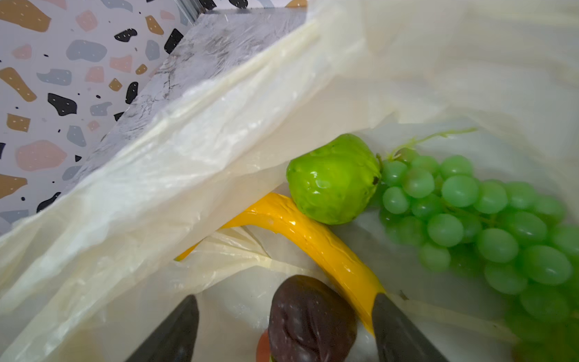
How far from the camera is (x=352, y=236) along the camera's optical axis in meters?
0.206

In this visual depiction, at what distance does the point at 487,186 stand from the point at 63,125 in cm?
60.2

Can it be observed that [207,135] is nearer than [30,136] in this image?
Yes

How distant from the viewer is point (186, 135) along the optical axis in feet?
0.258

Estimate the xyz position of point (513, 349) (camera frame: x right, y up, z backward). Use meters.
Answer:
(0.138, -0.097, -0.148)

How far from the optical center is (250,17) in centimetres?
41.4

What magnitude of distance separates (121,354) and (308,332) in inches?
4.65

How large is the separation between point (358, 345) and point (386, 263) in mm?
60

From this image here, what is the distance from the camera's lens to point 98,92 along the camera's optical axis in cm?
43.8

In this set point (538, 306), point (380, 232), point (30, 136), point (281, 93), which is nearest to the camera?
point (281, 93)

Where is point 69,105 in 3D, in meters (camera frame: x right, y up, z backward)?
(-0.399, 0.127, -0.410)

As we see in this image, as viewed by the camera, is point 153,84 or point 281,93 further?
point 153,84

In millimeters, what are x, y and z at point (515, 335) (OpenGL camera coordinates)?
(140, -89, -148)

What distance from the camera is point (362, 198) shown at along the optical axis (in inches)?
6.61

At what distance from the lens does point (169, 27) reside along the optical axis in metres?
0.496

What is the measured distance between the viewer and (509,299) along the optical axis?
0.155 metres

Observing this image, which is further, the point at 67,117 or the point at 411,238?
the point at 67,117

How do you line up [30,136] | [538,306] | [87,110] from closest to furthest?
[538,306] → [30,136] → [87,110]

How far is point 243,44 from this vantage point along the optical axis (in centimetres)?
38.6

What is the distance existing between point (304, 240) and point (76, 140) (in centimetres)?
50.0

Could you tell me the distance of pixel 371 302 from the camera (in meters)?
0.157

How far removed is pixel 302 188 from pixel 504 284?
5.07 inches
